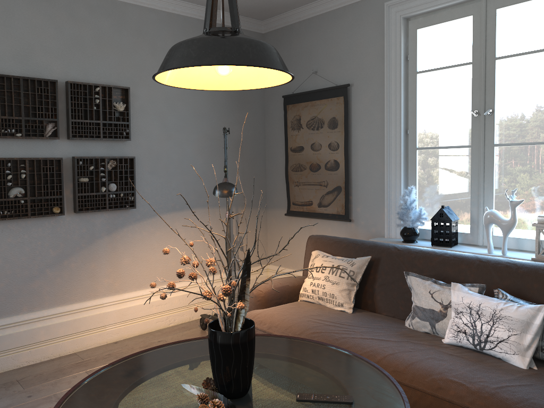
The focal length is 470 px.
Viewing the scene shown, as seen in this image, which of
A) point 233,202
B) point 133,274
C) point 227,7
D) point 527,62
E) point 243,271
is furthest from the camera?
point 233,202

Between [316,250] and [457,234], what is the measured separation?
0.98m

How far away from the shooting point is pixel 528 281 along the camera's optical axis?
2.37 meters

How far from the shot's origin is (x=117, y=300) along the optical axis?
12.2ft

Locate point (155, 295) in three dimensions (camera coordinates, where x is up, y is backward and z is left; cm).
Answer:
(-79, -395, 97)

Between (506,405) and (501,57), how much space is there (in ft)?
7.09

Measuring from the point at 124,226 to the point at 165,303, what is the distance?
0.75 meters

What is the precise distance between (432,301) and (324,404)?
1.05m

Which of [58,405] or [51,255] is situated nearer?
[58,405]

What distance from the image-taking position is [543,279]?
2326 mm

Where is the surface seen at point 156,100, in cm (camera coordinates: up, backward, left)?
(83, -389, 96)

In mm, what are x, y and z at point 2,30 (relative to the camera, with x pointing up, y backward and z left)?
(1136, -3130, 1788)

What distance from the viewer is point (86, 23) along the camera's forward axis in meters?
3.49

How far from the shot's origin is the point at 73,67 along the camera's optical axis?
3440 millimetres

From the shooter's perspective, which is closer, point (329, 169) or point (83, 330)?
point (83, 330)

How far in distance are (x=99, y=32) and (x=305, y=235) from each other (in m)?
2.41

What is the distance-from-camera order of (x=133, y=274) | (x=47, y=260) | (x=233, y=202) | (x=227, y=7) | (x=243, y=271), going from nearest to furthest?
(x=243, y=271) < (x=47, y=260) < (x=133, y=274) < (x=227, y=7) < (x=233, y=202)

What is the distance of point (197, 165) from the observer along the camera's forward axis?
4.19 metres

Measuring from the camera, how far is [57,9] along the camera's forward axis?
3.35 m

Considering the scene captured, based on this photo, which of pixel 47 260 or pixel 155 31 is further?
pixel 155 31

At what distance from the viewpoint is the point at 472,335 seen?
2.24 metres

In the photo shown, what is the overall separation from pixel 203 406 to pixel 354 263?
1619mm

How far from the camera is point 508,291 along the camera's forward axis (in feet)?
7.98
